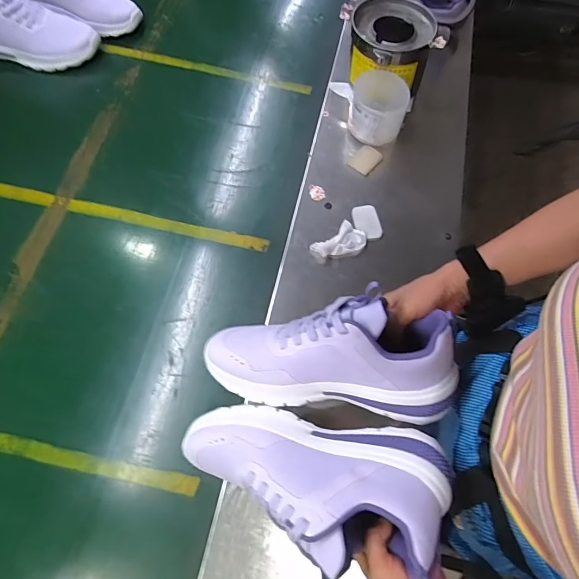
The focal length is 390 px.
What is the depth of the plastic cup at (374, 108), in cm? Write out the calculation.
Edge pixels: (378, 69), (378, 146)
Physical size ≈ 13.2 cm
Size in the image = 146 − 69 = 77 px
Distance from the camera = focal length × physical size / size in the image = 390 × 13.2 / 77 = 66.9 cm
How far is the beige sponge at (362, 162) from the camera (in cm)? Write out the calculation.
Edge pixels: (375, 148), (354, 170)
Physical size ≈ 5.3 cm
Size in the image = √((375 − 354)² + (170 − 148)²) = 30 px
Distance from the camera = focal length × physical size / size in the image = 390 × 5.3 / 30 = 68.9 cm
